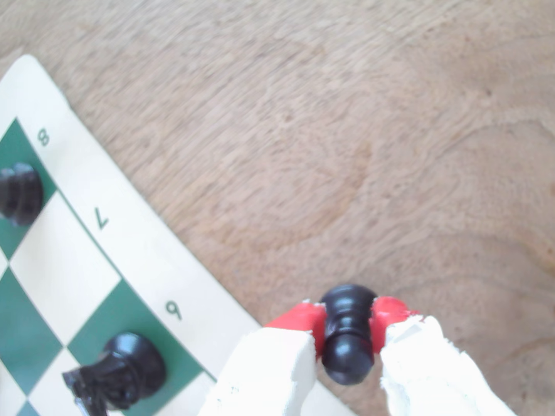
Seen from the camera, the surface at 107,27 lies at a depth of 142 mm.
Between the surface at 513,105 and the surface at 535,322, the distance is 66 mm.
The camera sees the surface at 535,322 at a depth of 122 mm.
The camera sees the surface at 114,261 at a depth of 138 mm.
